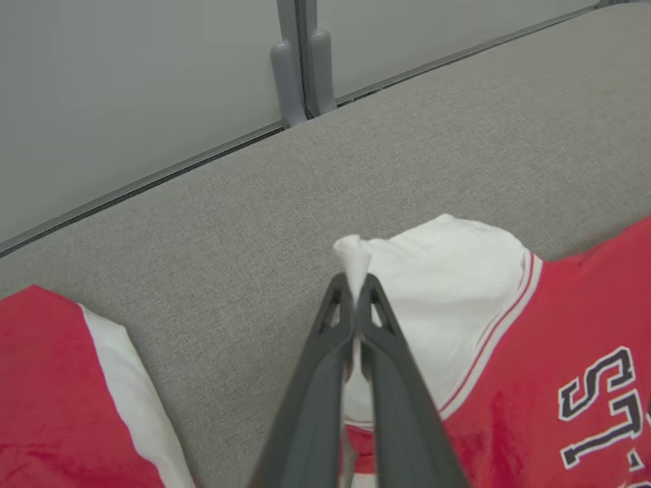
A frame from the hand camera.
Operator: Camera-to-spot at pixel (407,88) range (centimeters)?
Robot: 35.8
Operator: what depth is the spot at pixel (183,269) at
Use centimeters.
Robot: 27.4
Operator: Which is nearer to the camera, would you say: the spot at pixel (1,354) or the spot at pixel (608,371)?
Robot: spot at pixel (608,371)
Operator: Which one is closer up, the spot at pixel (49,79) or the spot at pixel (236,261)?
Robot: spot at pixel (236,261)
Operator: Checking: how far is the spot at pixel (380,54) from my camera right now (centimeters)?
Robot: 69.5
